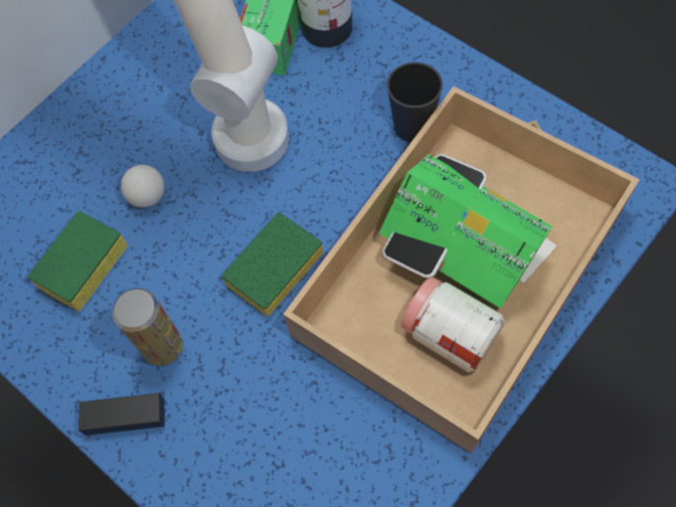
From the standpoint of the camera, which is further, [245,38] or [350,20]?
[350,20]

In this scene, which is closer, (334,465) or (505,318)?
(334,465)

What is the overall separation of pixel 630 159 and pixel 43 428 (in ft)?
4.69

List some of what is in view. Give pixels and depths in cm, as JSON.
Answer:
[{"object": "block", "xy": [122, 413], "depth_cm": 98.3}, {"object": "sponge", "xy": [78, 261], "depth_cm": 105.8}, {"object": "ball", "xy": [142, 186], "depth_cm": 108.4}, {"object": "jar", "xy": [452, 324], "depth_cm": 95.6}]

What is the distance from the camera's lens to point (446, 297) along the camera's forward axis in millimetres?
969

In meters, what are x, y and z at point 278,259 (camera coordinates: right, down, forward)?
(-0.076, 0.007, 1.054)

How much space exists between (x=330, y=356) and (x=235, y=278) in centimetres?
15.7

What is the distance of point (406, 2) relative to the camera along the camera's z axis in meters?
2.38

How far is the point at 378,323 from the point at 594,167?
1.081ft

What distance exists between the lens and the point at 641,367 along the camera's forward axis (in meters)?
1.90

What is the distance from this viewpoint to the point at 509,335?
3.364 ft

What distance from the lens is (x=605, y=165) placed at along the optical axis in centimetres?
103.5

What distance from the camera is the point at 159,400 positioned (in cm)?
98.8

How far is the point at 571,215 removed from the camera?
1.09 meters

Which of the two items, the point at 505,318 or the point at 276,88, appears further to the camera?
the point at 276,88

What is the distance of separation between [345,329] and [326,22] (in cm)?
44.2

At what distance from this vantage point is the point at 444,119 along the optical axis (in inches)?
43.84

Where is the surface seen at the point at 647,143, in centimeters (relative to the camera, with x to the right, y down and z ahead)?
(78.4, -27.9, 214.5)
